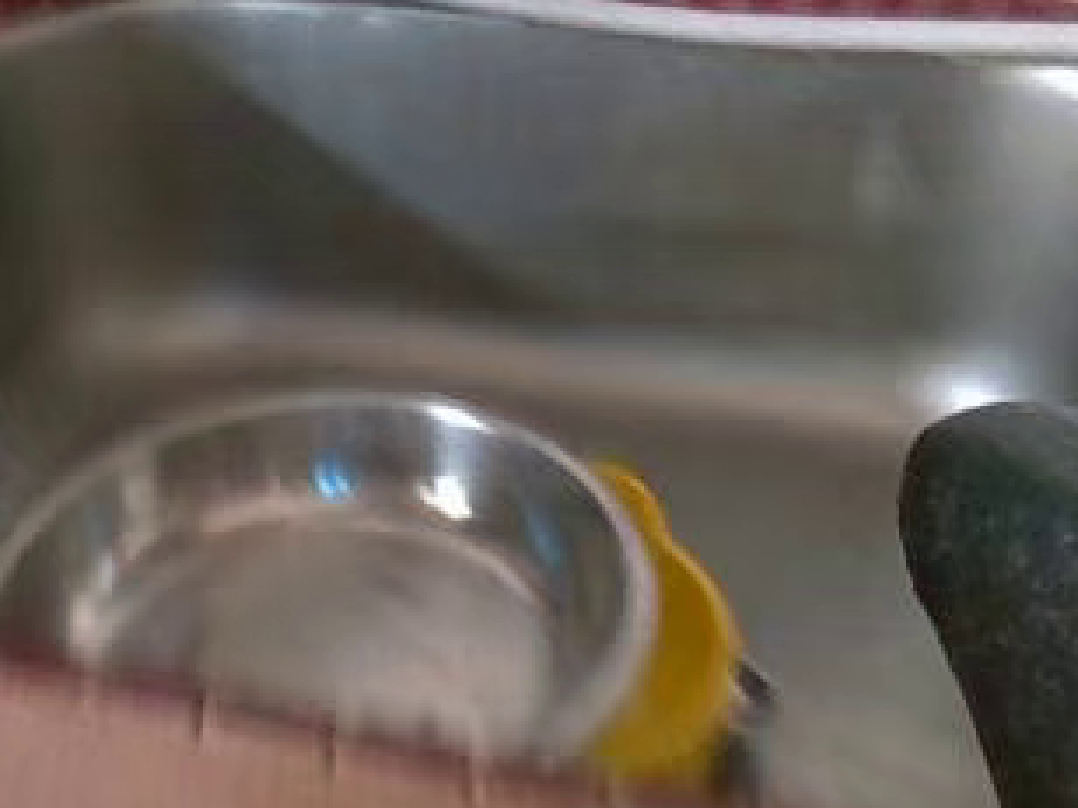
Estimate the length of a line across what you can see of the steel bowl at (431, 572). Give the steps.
Physical size ≈ 16.7 cm
Edges: (45, 495), (653, 617)
Size in the image = sqrt((653 - 45)^2 + (617 - 495)^2) = 620 px
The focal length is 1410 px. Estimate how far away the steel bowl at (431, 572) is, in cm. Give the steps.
Depth = focal length * physical size / size in the image = 1410 * 16.7 / 620 = 38.0 cm
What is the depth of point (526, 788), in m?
0.19
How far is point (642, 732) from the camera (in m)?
0.33
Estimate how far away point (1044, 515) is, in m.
0.08
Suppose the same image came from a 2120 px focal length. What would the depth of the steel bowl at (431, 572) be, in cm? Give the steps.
Depth = focal length * physical size / size in the image = 2120 * 16.7 / 620 = 57.1 cm
